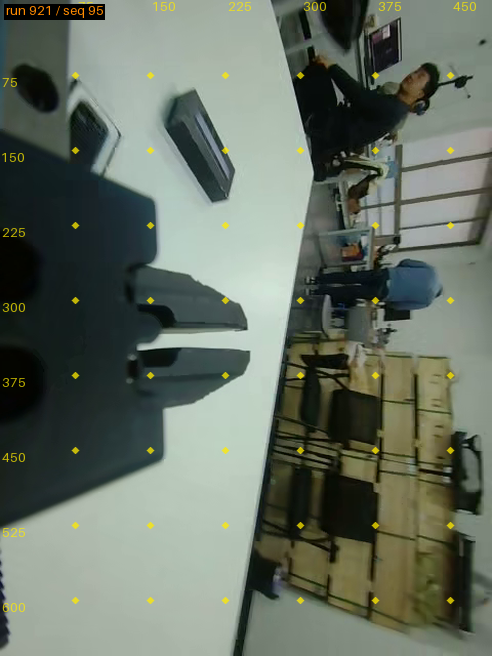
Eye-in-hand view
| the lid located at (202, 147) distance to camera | 35 centimetres |
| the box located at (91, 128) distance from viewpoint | 23 centimetres |
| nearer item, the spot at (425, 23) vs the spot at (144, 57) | the spot at (144, 57) |
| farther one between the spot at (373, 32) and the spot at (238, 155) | the spot at (373, 32) |
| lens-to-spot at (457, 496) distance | 237 centimetres |
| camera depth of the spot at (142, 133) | 31 centimetres |
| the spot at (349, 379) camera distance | 271 centimetres |
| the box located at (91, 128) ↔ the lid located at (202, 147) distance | 16 centimetres |
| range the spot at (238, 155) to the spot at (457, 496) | 303 centimetres |
